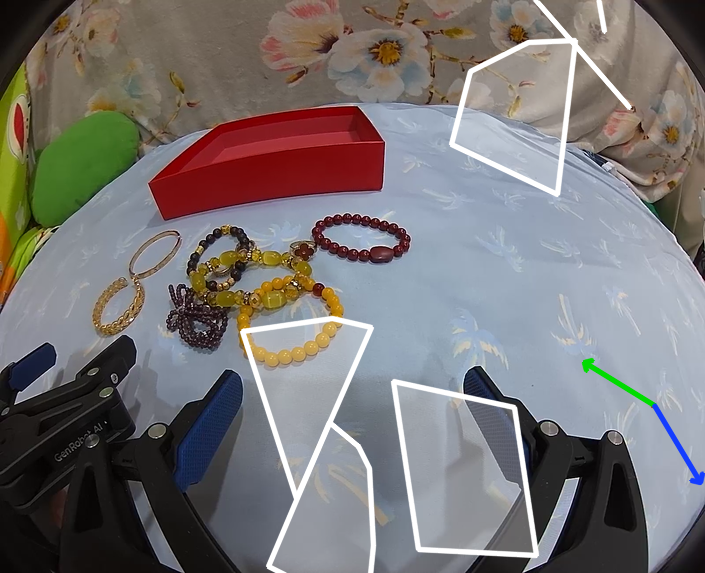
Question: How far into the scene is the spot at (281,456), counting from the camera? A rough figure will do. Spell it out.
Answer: Ten centimetres.

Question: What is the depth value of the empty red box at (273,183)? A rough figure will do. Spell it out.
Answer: Twenty-three centimetres.

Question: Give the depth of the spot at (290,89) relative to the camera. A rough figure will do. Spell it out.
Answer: Forty-six centimetres.

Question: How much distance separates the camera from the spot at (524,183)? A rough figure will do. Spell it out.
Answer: Twenty-nine centimetres.

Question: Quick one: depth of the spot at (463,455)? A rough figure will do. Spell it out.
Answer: Ten centimetres.

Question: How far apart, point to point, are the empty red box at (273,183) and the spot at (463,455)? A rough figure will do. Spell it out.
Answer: Twenty-five centimetres.

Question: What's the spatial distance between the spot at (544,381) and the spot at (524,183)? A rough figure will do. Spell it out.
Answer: Twenty-eight centimetres.

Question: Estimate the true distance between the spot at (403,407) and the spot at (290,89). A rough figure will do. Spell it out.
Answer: Sixty-four centimetres.

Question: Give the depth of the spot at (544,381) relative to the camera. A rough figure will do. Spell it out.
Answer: Twelve centimetres.

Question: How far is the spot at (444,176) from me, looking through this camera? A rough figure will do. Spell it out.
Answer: Twenty-eight centimetres.

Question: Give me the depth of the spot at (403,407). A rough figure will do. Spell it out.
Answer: Twelve centimetres.

